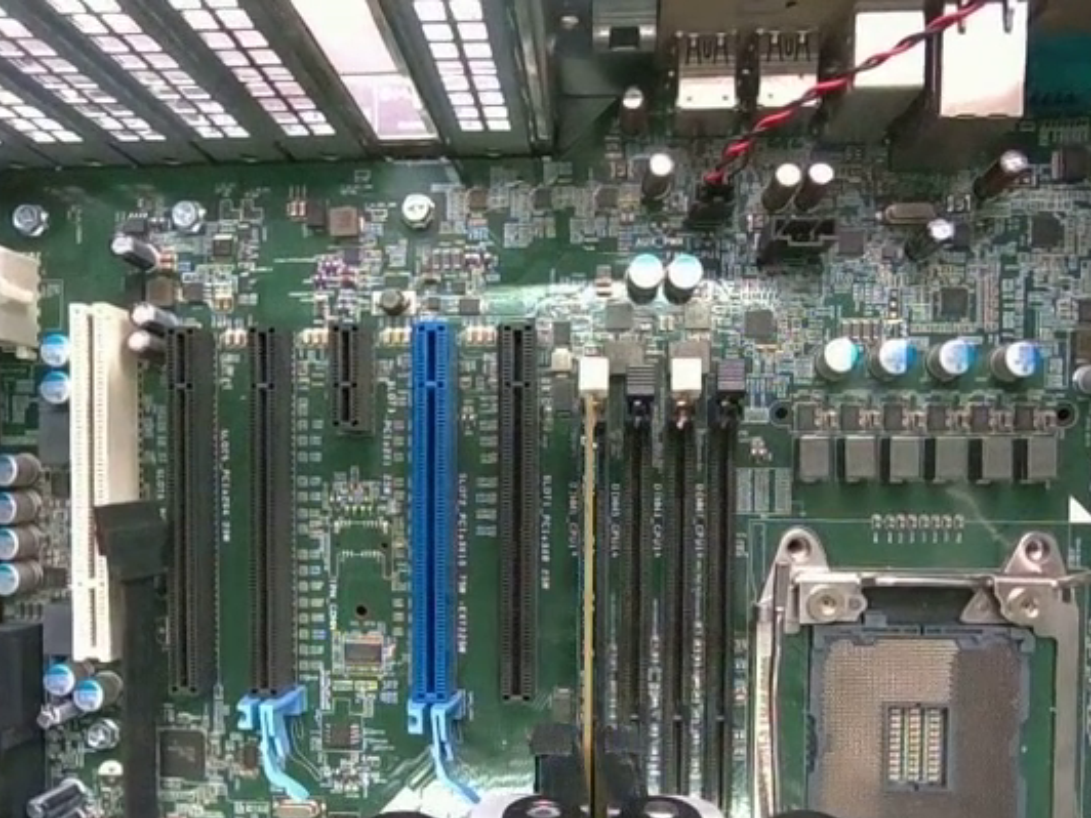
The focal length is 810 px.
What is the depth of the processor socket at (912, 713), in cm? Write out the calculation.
True size ≈ 7.7 cm
Endpoints: (753, 711), (1077, 717)
Size in the image = sqrt((1077 - 753)^2 + (717 - 711)^2) = 324 px
Depth = focal length * true size / size in the image = 810 * 7.7 / 324 = 19.2 cm
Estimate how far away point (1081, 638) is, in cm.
19.1
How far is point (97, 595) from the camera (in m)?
0.192
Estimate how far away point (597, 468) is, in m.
0.196
